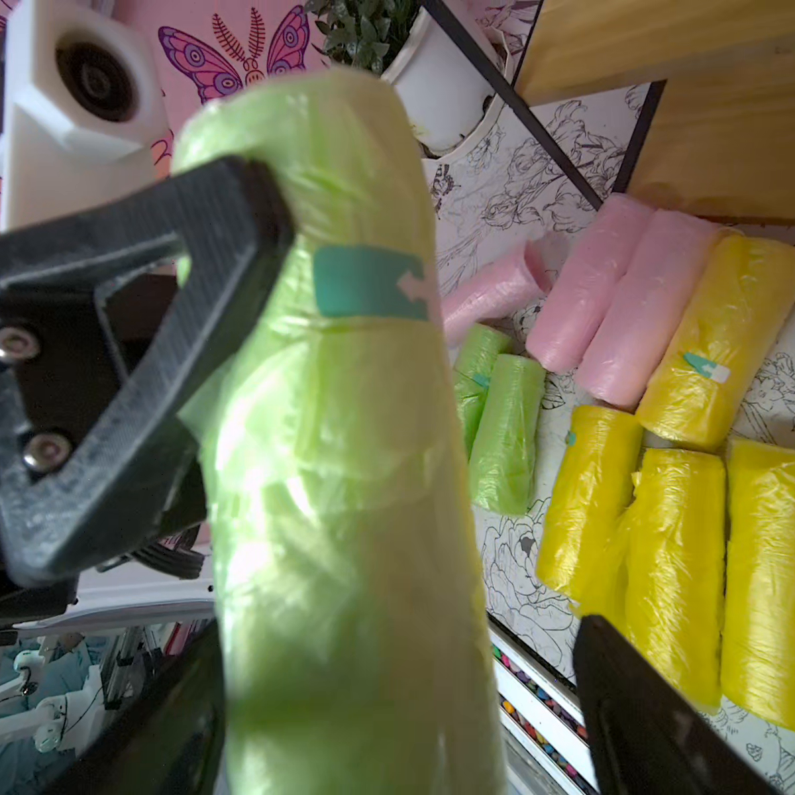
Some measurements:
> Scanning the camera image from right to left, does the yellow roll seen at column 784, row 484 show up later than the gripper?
no
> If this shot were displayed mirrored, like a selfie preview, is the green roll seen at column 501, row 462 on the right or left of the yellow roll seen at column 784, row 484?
right
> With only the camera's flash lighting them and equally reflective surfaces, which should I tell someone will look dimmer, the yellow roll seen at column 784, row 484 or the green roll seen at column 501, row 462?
the green roll
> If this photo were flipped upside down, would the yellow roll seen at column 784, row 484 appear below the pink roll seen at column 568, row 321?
no
